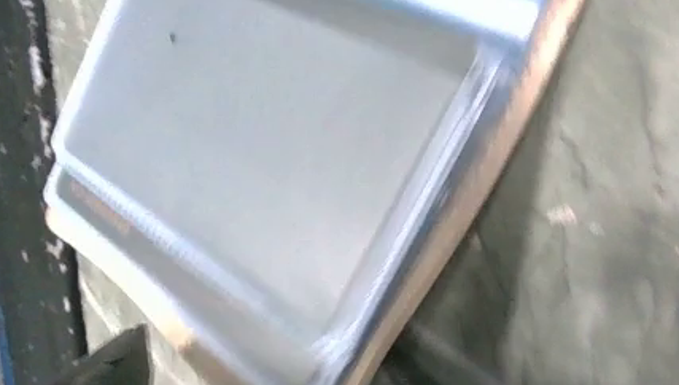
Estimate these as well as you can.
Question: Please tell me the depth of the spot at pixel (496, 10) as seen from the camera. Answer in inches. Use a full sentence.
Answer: The range from the camera to the spot at pixel (496, 10) is 4.4 inches.

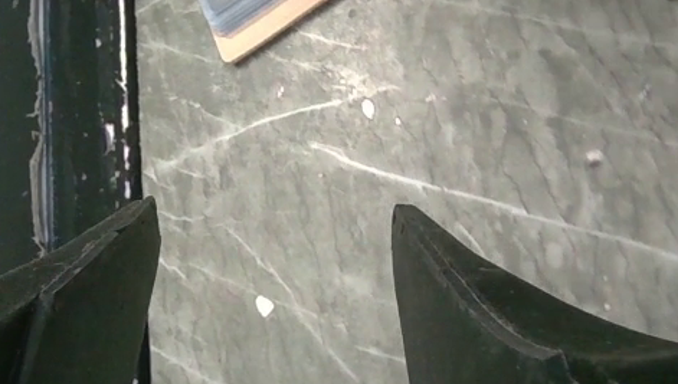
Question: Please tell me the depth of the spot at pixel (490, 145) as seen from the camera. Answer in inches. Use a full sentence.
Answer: The range from the camera to the spot at pixel (490, 145) is 10.3 inches.

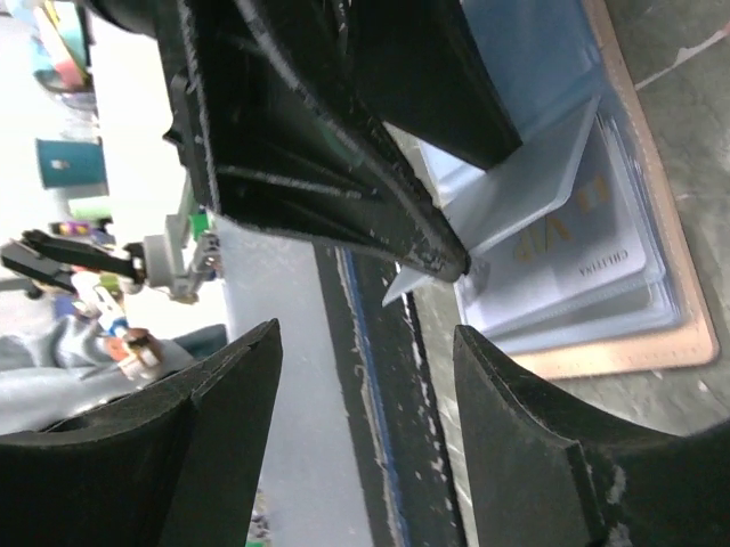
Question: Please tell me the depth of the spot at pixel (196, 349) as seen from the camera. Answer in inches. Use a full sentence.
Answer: The range from the camera to the spot at pixel (196, 349) is 44.4 inches.

